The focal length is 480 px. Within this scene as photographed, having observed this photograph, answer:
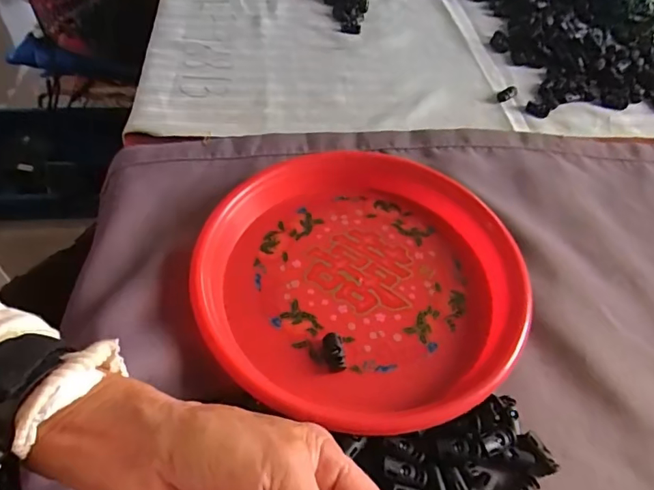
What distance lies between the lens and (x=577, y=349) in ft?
1.211

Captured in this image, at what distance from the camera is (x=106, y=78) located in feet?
3.255

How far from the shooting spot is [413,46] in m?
0.644

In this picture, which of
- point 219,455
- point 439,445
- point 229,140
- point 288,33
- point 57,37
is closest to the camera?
point 219,455

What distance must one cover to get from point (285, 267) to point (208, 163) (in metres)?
0.149

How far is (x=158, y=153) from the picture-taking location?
479 millimetres

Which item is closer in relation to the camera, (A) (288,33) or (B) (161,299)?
(B) (161,299)

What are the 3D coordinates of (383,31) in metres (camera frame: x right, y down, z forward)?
(0.078, -0.294, 0.668)

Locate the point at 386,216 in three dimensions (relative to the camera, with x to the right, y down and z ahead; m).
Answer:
(0.054, -0.026, 0.447)

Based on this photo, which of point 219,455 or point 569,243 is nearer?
point 219,455

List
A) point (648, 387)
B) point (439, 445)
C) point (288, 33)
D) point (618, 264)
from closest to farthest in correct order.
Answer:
point (439, 445), point (648, 387), point (618, 264), point (288, 33)

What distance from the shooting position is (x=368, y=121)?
0.537m

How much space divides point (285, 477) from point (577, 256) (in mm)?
338

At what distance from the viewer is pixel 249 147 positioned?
0.492 meters

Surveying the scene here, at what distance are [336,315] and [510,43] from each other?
0.487 metres

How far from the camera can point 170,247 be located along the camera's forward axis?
409 mm

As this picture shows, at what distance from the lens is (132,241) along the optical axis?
0.418 metres

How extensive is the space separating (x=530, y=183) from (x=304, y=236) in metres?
0.228

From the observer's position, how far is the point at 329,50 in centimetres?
62.5

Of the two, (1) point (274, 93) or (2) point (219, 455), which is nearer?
(2) point (219, 455)

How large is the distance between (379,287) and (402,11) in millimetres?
486

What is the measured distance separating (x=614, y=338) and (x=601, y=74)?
390 millimetres

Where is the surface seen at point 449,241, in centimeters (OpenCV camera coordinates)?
(11.0, -0.3, 43.4)
